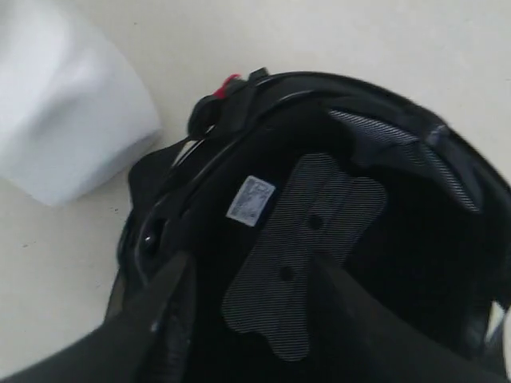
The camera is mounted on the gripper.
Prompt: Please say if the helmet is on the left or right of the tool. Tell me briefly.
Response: Going by the photo, right.

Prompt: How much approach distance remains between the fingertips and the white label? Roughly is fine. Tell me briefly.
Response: 193 mm from the fingertips.

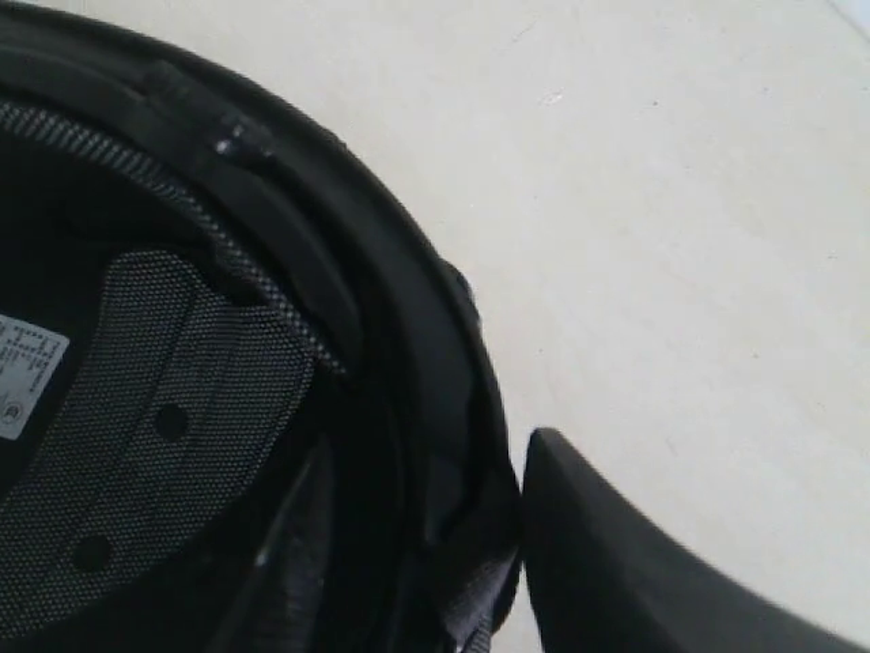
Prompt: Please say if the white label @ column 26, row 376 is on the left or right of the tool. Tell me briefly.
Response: Going by the photo, left.

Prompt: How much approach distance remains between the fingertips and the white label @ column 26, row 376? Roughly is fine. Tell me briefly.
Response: 103 mm from the fingertips.

